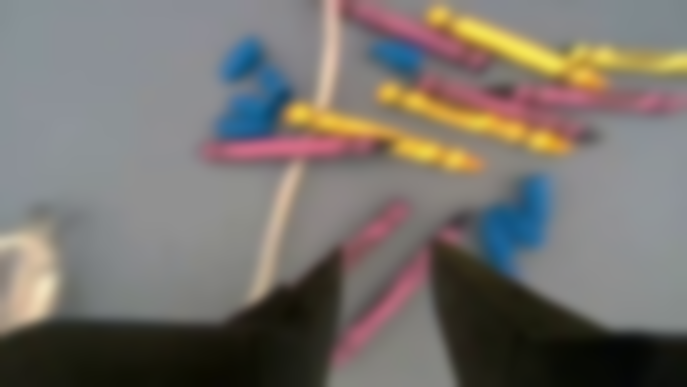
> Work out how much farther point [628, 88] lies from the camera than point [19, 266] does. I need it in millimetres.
27 mm.
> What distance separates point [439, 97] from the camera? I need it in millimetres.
161 mm.
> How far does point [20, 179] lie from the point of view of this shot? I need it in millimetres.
162 mm.
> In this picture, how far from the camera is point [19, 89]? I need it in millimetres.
167 mm.
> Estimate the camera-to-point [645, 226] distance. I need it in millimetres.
160 mm.
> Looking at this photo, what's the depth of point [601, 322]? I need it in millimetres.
155 mm.
